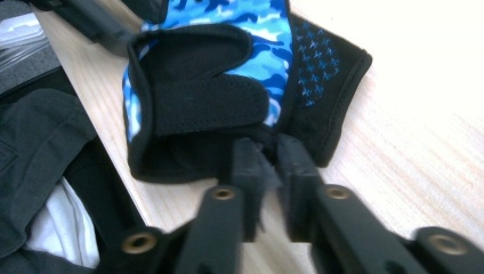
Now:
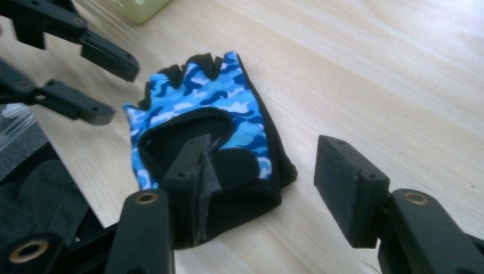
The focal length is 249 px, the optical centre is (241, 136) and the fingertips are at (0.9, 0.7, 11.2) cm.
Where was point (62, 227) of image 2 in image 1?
[48, 162]
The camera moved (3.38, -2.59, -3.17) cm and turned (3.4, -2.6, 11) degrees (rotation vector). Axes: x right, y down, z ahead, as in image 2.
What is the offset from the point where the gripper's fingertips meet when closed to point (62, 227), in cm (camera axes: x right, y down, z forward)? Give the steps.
Match in image 1: (48, 162)
Lens distortion: small, but there's too little parallax to triangulate reliably
Estimated depth ~ 25.2 cm
Right of the camera ~ -18.4 cm
Down from the camera ~ 9.3 cm
Offset = (right, down, depth) - fingertips = (-18.4, 9.3, 25.2) - (0.9, 0.7, 11.2) = (-19.3, 8.6, 14.0) cm
Between the fingers? no
